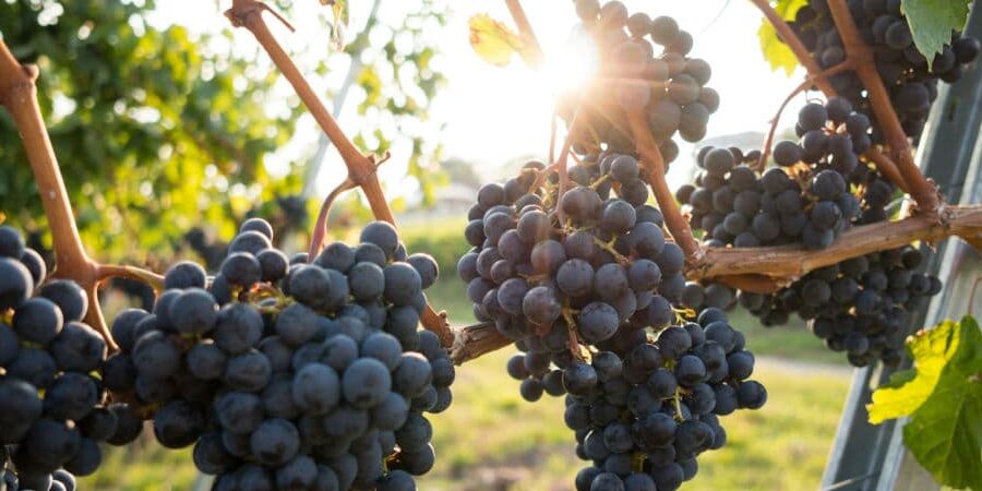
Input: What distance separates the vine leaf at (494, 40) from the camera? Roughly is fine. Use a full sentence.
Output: The photo places the vine leaf at (494, 40) at a depth of 56cm.
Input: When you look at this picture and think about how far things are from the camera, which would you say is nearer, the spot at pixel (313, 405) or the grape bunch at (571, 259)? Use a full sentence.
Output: Of the spot at pixel (313, 405) and the grape bunch at (571, 259), the one in front from the camera's view is the spot at pixel (313, 405).
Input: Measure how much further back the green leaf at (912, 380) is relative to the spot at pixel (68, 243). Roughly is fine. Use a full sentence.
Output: Relative to the spot at pixel (68, 243), the green leaf at (912, 380) is further back by 17cm.
